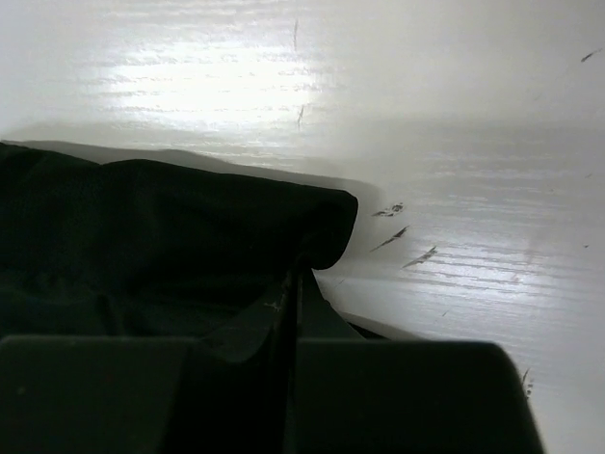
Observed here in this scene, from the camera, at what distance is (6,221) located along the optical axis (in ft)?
0.51

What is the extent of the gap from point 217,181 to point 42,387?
0.368 feet

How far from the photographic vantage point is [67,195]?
149 millimetres

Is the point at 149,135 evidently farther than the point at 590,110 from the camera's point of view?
Yes

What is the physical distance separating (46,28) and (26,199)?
0.213 feet

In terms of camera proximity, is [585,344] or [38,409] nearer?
[38,409]

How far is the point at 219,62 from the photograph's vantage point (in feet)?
0.42

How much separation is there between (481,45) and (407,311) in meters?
0.10

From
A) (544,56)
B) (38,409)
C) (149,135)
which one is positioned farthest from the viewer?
(149,135)

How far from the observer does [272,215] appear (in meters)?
0.14

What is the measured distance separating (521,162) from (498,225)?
23 millimetres

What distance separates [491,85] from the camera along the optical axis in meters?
0.12

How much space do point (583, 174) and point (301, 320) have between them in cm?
10.5

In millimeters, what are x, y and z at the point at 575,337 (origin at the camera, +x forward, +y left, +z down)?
(144, -107, 44)

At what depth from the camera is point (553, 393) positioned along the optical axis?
0.513ft

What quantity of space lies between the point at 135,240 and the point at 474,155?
12.9 centimetres

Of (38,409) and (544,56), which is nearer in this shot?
(38,409)

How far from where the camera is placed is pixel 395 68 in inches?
4.69

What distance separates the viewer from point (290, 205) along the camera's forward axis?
5.34 inches

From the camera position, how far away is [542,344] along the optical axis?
148mm

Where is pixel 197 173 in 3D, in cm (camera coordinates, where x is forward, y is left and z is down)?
(14.1, 3.9, -2.0)

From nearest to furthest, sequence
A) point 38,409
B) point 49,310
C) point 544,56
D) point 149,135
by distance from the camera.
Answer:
point 38,409
point 544,56
point 149,135
point 49,310

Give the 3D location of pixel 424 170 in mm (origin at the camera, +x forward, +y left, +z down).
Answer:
(130, -42, -20)
